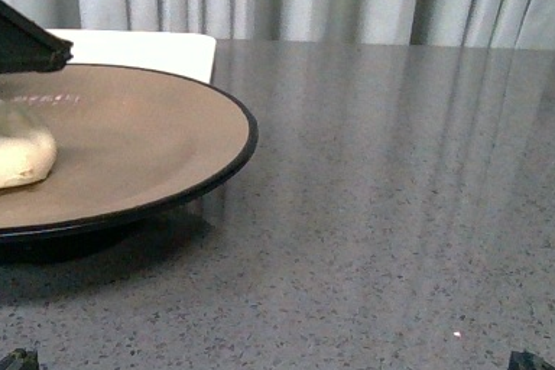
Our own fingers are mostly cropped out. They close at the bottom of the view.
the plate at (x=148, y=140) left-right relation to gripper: Left.
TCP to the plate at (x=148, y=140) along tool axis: 24 centimetres.
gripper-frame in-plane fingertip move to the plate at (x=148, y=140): Left by 5 centimetres; down by 5 centimetres.
